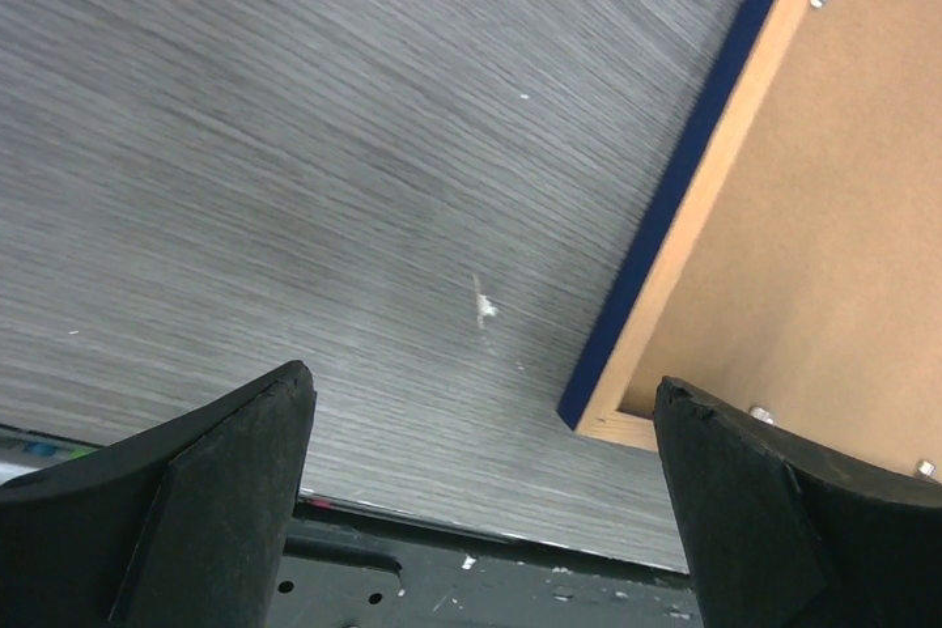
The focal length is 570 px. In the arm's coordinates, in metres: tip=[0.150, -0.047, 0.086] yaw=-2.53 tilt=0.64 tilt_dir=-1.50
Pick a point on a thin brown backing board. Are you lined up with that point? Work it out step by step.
Thin brown backing board: pixel (857, 314)
Where the gripper would land if lowered vertically: (413, 297)
Gap right in the picture ≈ 0.244 m
Gap up in the picture ≈ -0.034 m
Picture right, in the arm's axes = (cos(yaw), sin(yaw)) = (cos(-2.53), sin(-2.53)) = (-0.819, -0.574)
Picture up, in the arm's axes = (-sin(yaw), cos(yaw)) = (0.574, -0.819)
Move = gap right * picture right + gap up * picture up = 0.244 * (-0.819, -0.574) + (-0.034) * (0.574, -0.819) = (-0.219, -0.112) m
Goal = tip + move = (0.150, -0.047) + (-0.219, -0.112) = (-0.069, -0.159) m
Length of the move = sqrt((-0.219)^2 + (-0.112)^2) = 0.246 m
Lined up (within 0.02 m)? 0.246 >= 0.02, so no
